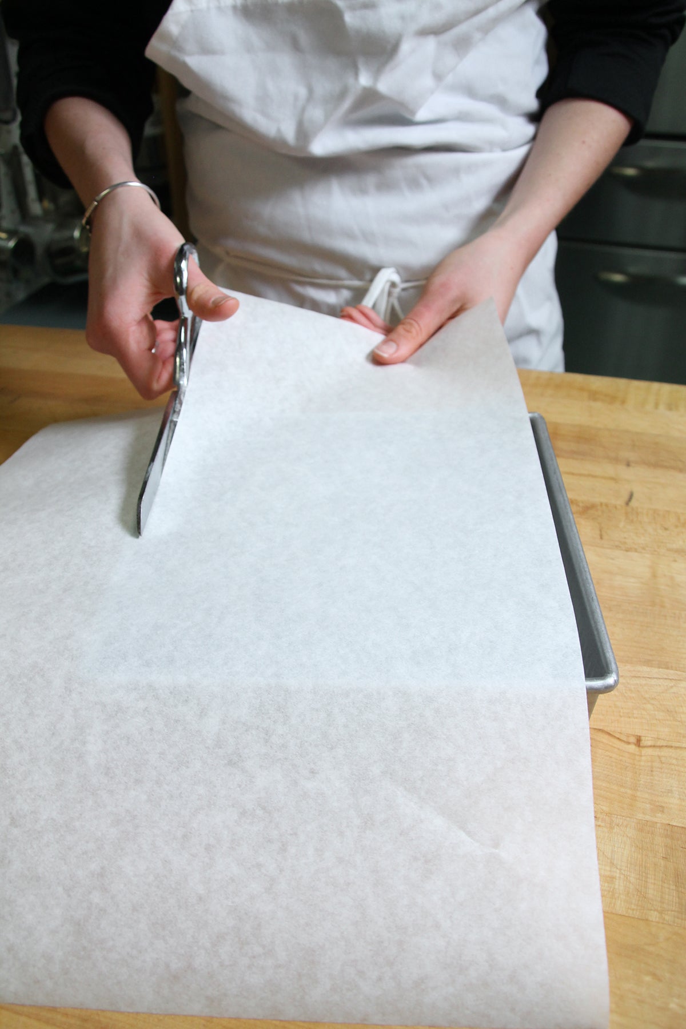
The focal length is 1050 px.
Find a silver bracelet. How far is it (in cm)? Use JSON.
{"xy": [108, 190], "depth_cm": 78.4}
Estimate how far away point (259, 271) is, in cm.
99.5
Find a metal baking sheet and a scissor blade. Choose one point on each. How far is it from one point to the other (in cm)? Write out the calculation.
Metal baking sheet: at (576, 575), depth ~ 61.7 cm
Scissor blade: at (158, 459), depth ~ 61.7 cm
Offset across the image ~ 25.6 cm
Depth offset = 61.7 - 61.7 = 0.0 cm
Distance = sqrt(offset across the image**2 + depth offset**2) = sqrt(25.6**2 + 0.0**2) = 25.6 cm
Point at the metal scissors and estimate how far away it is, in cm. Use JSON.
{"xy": [179, 383], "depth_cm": 66.3}
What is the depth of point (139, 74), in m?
0.966
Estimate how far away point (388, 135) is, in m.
0.868
